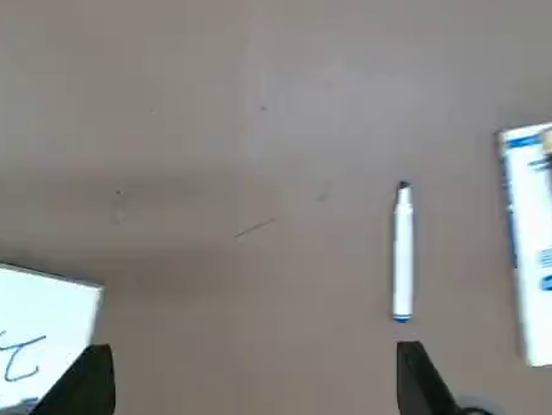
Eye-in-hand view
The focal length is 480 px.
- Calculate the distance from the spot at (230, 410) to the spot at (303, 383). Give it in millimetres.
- 76 mm
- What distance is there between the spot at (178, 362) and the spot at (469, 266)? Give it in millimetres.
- 301 mm
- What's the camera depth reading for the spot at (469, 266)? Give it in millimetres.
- 477 mm
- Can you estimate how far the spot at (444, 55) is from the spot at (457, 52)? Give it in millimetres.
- 13 mm
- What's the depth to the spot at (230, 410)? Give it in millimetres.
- 484 mm
